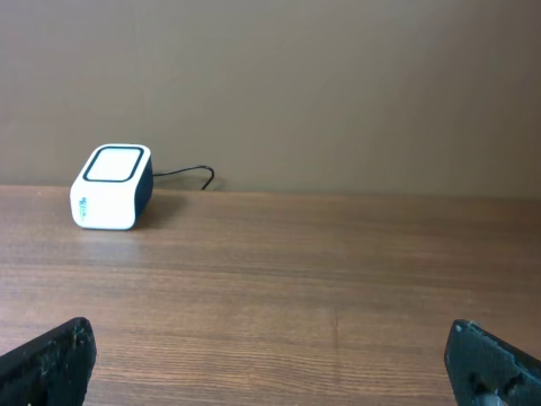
Prompt: Along the camera's optical axis, how much farther is the spot at pixel 320,123 than the spot at pixel 178,377? A rough figure will do. Write numbers in words.
Response: thirty centimetres

Prompt: Tell me how far into the scene the spot at pixel 86,117 sits, measured from the camera. A rough figure will do. Write numbers in words.
Response: sixty centimetres

Prompt: Tell me if the spot at pixel 440,195 is nearer to the camera than 30 centimetres. Write 1 for yes and 0 for no.
Response: 0

Prompt: Is the spot at pixel 151,217 less than 30 centimetres from the camera? Write 1 for yes and 0 for no.
Response: 0

Prompt: Work out how far the spot at pixel 95,37 is from the camera's viewpoint. A rough figure will do. Write numbers in words.
Response: fifty-five centimetres

Prompt: Could you estimate how far the spot at pixel 185,76 is from the camera? A rough figure will do. Write numbers in words.
Response: fifty-seven centimetres

Prompt: How far off is the spot at pixel 151,217 from the spot at pixel 440,195? A rough figure will do. Write numbers in words.
Response: forty-nine centimetres

Prompt: How far from the spot at pixel 86,117 is the spot at pixel 185,76? A rough figure will do. Write numbers in words.
Response: eighteen centimetres

